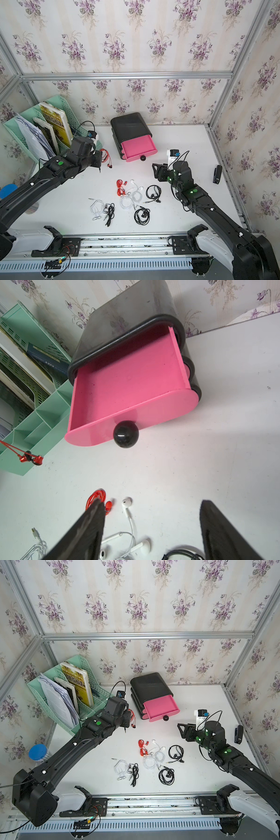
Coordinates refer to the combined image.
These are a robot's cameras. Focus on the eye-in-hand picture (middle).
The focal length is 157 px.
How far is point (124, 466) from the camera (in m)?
0.329
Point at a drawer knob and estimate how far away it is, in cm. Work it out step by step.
Location: (125, 434)
Endpoints: (120, 422), (131, 446)
Size in the image = √((131 - 120)² + (446 - 422)²) = 26 px
Actual size ≈ 3.0 cm
Distance = focal length · actual size / size in the image = 157 · 3.0 / 26 = 18.1 cm
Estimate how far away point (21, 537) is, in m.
0.353
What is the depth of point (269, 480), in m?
0.215
